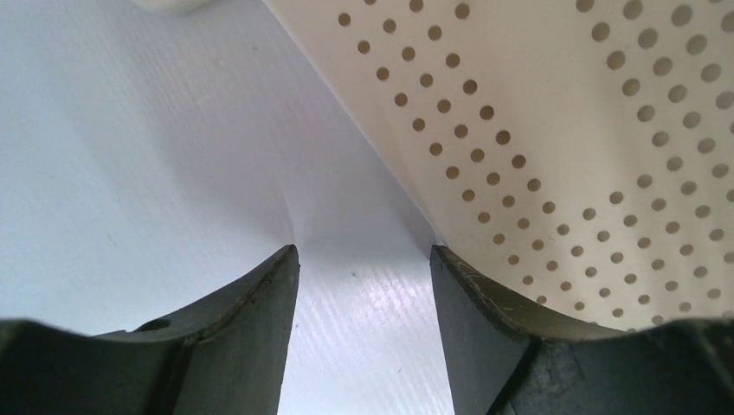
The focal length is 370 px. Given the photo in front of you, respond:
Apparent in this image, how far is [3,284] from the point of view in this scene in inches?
6.75

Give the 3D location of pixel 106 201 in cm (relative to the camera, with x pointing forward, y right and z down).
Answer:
(15.5, -11.0, -0.3)

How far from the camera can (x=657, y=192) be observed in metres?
0.137

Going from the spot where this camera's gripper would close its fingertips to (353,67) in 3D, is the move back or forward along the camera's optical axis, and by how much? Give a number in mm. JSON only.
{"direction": "back", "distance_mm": 18}

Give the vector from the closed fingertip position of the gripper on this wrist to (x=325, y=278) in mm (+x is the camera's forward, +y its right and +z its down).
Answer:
(9, -17, 12)

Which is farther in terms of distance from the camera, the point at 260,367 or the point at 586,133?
the point at 586,133

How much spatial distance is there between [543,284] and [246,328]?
0.120 meters

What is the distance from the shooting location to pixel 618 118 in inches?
5.12

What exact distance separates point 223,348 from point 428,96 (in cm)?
10.3

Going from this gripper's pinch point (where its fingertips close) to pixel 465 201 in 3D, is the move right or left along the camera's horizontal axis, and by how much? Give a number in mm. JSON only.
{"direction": "right", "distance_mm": 39}

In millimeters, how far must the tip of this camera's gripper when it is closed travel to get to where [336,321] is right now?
38

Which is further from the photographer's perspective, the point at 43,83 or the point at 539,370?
the point at 43,83

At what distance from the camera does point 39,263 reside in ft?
0.547

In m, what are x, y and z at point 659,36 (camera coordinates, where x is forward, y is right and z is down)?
(0.121, 0.096, -0.057)

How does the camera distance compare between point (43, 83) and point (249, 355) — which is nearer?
point (249, 355)

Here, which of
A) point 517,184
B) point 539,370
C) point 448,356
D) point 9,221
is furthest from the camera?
point 9,221

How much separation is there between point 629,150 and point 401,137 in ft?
0.271

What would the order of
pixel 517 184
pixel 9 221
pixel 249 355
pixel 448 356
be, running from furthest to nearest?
1. pixel 9 221
2. pixel 517 184
3. pixel 448 356
4. pixel 249 355

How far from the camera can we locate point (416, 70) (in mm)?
130

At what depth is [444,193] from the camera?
0.469 ft

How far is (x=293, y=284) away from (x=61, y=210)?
0.360 ft

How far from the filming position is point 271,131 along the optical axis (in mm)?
140

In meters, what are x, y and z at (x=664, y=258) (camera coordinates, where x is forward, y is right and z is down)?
(0.145, 0.116, 0.019)

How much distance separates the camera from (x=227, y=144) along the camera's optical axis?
0.470ft

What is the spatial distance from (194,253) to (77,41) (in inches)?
3.54

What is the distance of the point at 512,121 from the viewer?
0.133 metres

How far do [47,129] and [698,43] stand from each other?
238mm
